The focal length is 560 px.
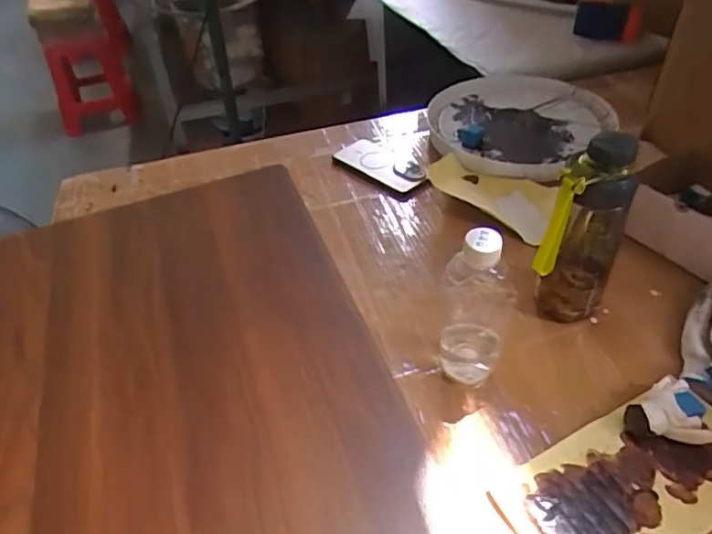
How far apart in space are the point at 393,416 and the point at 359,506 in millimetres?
96

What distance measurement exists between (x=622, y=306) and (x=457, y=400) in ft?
0.830

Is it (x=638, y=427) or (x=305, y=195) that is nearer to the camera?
(x=638, y=427)

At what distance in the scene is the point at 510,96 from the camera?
103.7 centimetres

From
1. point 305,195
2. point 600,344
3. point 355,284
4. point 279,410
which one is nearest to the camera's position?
point 279,410

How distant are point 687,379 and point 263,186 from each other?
1.979ft

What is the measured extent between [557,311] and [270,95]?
1990 millimetres

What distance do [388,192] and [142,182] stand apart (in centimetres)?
40.9

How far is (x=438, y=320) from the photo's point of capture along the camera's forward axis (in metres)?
0.634

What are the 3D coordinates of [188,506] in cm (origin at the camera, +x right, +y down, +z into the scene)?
(-15.0, 21.5, 50.0)

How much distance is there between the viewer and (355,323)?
0.637m

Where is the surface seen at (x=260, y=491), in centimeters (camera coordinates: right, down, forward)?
(-8.9, 20.7, 51.3)

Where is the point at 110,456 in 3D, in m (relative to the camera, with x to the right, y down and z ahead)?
(-0.241, 0.186, 0.545)

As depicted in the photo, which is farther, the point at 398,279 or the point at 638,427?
the point at 398,279

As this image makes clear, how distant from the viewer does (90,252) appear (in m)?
0.799

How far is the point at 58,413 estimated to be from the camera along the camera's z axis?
0.588 m

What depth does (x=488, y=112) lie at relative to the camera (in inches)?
40.33

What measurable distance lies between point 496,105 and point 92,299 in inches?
29.74

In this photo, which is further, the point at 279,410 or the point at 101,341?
the point at 101,341

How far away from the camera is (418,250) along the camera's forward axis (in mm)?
776

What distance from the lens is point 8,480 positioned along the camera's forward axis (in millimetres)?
528

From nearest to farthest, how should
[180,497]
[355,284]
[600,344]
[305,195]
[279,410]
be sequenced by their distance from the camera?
[180,497] → [279,410] → [600,344] → [355,284] → [305,195]

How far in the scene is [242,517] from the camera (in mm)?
492
